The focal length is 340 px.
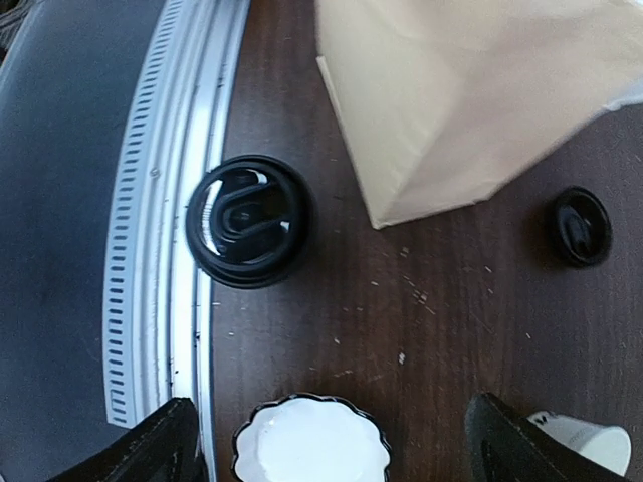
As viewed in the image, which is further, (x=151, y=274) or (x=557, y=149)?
(x=557, y=149)

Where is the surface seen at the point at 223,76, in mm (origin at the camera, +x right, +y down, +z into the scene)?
(-120, -189, 355)

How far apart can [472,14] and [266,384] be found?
317mm

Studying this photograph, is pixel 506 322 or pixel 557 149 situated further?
pixel 557 149

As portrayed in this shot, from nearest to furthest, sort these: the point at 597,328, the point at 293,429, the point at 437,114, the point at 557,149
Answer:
the point at 437,114 → the point at 293,429 → the point at 597,328 → the point at 557,149

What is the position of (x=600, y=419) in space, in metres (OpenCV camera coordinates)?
(0.342, 0.225, 0.287)

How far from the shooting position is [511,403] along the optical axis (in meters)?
0.29

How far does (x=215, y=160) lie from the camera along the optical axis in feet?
1.10

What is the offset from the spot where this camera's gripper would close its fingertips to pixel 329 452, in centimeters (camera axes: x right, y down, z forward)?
(0.1, 14.5, 18.4)

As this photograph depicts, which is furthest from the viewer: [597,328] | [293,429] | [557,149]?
[557,149]

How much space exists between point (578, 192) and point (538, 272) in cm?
10.2

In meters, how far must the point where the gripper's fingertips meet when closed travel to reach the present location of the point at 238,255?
0.13

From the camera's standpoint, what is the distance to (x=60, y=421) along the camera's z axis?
11.12 inches

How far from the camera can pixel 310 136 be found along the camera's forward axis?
34.1 centimetres

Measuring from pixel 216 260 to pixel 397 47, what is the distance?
0.15m

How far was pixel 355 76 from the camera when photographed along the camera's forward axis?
21.4 cm

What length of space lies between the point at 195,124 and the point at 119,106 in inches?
4.66

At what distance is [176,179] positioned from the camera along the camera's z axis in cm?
33.2

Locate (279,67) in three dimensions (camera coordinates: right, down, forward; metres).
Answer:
(-0.054, -0.197, 0.356)

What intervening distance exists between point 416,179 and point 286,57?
0.26 meters

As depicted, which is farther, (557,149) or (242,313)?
(557,149)

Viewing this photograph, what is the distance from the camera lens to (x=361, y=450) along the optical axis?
263 millimetres

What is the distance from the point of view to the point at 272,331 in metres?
0.31

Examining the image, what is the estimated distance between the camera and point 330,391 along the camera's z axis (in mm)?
300

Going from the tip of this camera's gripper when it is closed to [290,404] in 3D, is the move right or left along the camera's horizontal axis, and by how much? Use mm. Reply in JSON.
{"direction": "left", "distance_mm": 31}

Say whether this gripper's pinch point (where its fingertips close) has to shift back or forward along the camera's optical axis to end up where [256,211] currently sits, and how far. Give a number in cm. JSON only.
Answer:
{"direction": "forward", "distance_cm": 11.3}

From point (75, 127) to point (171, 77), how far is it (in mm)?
146
